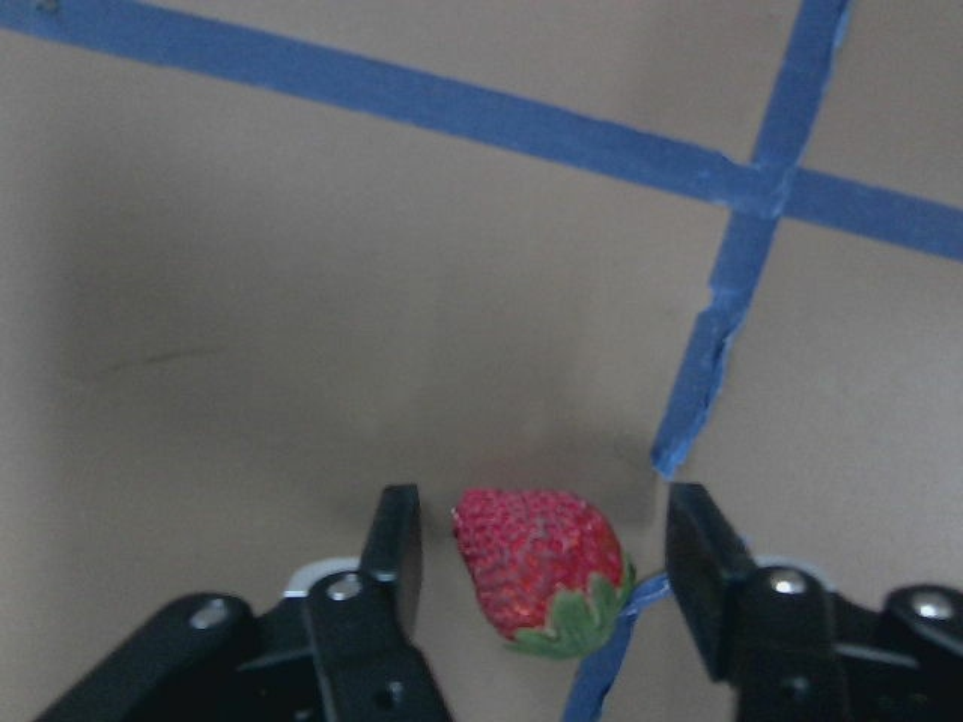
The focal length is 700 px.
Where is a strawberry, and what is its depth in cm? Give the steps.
Pixel: (552, 575)
Endpoints: (470, 573), (634, 573)
Span in the image = 634 − 470 = 164 px
Real span ≈ 3.2 cm
Depth = focal length × real span / span in the image = 700 × 3.2 / 164 = 13.7 cm
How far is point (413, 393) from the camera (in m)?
0.148
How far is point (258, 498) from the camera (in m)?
0.154
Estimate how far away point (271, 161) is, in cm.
13.5
